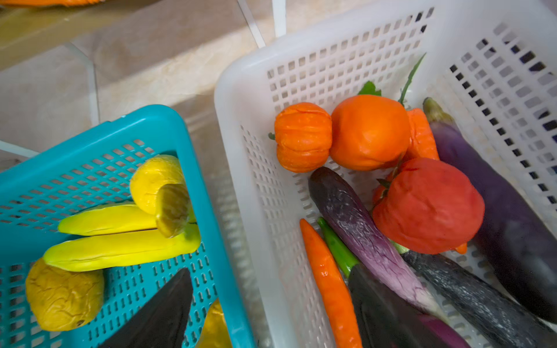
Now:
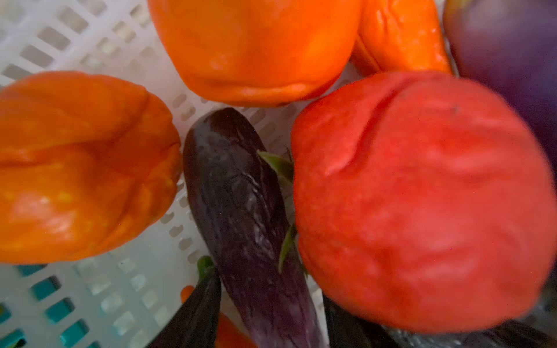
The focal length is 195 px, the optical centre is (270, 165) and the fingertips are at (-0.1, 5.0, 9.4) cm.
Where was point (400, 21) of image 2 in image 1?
[418, 142]
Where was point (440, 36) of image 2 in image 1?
[435, 151]
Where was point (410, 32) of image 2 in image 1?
[422, 147]
